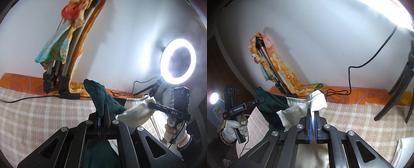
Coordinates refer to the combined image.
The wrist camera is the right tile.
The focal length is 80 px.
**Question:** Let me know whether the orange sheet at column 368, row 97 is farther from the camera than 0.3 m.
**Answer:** no

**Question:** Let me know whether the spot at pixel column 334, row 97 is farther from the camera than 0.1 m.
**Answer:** yes

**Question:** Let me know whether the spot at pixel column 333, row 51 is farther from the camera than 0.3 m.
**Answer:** no

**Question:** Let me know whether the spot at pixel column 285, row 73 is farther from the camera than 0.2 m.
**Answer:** yes

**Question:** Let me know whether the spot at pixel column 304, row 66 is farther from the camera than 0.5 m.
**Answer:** no

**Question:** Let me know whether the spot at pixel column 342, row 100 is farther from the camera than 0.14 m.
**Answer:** yes

